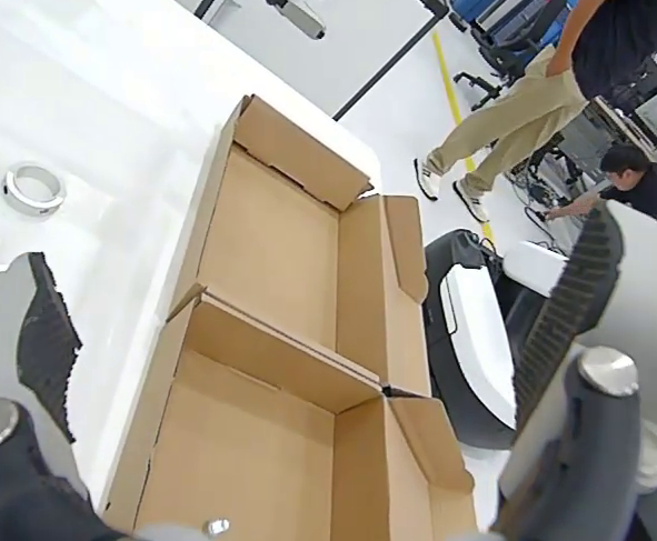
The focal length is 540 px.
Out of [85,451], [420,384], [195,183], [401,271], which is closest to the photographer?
[85,451]

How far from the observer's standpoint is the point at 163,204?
1.829 ft

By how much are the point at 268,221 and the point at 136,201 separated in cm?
17.1

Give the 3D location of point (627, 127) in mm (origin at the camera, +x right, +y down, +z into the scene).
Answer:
(2395, -1158, 4199)

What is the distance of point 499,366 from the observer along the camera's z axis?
1.664m

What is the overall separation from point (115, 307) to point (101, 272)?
3.4 cm

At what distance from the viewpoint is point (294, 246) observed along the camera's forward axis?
2.202ft

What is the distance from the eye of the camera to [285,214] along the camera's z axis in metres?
0.689

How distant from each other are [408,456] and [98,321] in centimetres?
31.6

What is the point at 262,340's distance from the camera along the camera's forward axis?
48.2 cm

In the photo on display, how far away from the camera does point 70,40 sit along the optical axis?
0.600 metres

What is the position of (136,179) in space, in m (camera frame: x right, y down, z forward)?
(-0.204, -0.094, 0.550)

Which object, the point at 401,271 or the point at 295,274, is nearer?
the point at 295,274

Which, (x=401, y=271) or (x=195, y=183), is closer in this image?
(x=195, y=183)

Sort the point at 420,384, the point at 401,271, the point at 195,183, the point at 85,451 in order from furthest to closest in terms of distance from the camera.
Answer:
the point at 401,271
the point at 420,384
the point at 195,183
the point at 85,451

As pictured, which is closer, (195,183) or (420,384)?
(195,183)

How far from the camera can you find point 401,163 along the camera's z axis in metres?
2.902

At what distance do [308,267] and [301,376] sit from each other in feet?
0.590

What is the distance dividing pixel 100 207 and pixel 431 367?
139.0 centimetres

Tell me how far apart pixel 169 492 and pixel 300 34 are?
918 millimetres

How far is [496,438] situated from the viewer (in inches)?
67.44

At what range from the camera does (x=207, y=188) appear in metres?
0.582

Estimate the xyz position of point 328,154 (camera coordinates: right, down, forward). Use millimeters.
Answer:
(-8, -157, 721)
